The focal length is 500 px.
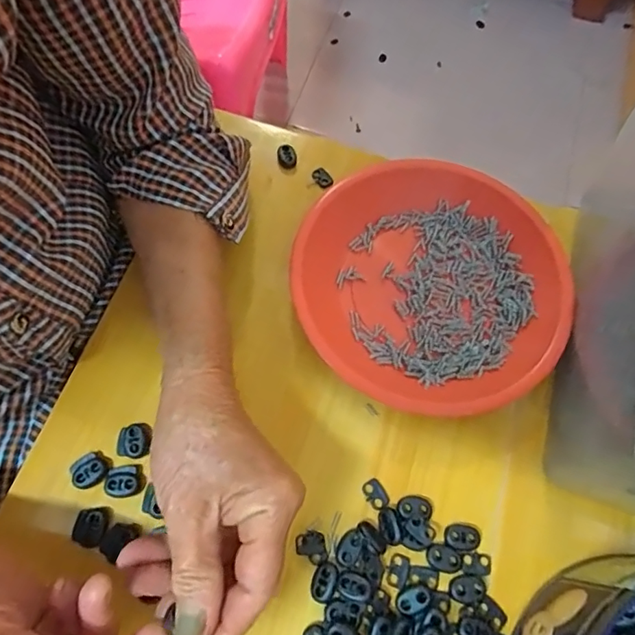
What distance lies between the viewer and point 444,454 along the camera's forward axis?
1.097ft

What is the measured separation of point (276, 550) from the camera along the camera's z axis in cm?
23.6

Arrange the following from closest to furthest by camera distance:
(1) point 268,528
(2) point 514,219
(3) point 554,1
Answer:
(1) point 268,528 → (2) point 514,219 → (3) point 554,1

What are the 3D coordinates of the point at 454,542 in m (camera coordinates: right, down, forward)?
(0.084, 0.138, 0.307)

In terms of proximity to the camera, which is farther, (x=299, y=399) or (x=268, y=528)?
(x=299, y=399)

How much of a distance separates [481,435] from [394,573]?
10.7 centimetres

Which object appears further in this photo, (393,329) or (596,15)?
(596,15)

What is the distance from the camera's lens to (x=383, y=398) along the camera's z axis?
319 millimetres

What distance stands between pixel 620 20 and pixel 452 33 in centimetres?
36.1

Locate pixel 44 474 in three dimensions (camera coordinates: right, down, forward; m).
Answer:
(-0.173, 0.099, 0.315)

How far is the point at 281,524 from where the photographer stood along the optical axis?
237 mm

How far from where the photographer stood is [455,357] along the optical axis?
1.140 feet

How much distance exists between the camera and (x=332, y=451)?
329mm

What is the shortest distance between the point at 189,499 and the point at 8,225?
0.180m

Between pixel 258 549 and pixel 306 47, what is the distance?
1161mm

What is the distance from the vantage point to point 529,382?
1.060ft

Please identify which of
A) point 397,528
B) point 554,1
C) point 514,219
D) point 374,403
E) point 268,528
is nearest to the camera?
point 268,528

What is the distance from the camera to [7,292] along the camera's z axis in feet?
0.894

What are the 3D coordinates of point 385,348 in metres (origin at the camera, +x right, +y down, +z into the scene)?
(0.048, 0.022, 0.351)

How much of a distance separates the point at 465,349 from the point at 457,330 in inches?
0.59

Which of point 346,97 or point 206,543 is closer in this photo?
point 206,543

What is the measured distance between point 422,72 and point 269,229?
87.0 cm

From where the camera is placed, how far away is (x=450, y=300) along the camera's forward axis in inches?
14.38
